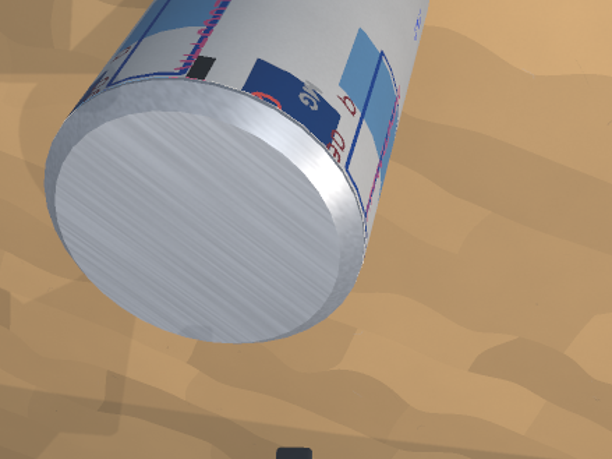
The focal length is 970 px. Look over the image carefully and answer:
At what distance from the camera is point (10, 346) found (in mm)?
422

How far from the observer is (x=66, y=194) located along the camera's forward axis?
191 mm

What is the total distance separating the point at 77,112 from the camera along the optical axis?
182 mm

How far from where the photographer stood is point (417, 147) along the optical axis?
31.3 cm

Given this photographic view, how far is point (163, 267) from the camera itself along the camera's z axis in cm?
19.8
